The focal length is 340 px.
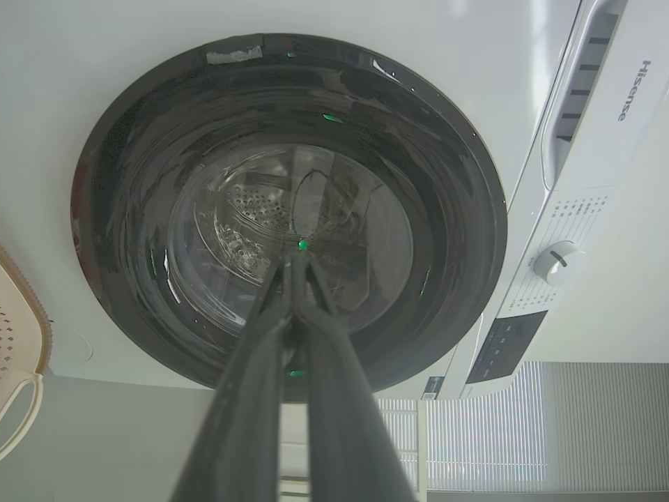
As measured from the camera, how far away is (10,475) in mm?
514

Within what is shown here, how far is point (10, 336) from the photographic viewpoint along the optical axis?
1.384 feet

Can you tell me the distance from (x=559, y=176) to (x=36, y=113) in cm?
57.7

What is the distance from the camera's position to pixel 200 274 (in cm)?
46.7

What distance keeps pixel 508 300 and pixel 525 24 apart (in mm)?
358

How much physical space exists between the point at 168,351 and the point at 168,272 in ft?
0.424

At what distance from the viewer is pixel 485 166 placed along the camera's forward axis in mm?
340

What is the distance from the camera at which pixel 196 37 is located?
28.6 cm

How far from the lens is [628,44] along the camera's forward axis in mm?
313

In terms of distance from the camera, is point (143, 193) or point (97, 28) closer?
point (97, 28)

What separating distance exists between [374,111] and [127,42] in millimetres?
239

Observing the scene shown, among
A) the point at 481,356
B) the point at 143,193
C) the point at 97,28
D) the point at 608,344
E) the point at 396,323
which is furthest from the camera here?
the point at 608,344

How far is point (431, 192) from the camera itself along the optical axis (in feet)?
1.204

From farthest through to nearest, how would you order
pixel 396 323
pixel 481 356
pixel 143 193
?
pixel 481 356 → pixel 396 323 → pixel 143 193

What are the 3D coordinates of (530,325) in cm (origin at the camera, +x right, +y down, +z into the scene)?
(31.0, 11.9, 56.9)

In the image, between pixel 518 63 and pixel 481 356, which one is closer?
pixel 518 63

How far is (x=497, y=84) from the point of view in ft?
1.062

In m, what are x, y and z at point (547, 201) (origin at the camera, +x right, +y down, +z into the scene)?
(0.246, -0.058, 0.414)

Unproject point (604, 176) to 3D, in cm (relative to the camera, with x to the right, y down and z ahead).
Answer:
(30.3, -8.5, 40.1)

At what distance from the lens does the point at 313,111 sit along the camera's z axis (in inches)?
12.46

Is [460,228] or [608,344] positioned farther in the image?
[608,344]

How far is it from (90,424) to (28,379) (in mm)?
417

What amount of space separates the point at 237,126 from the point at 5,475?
0.709 meters
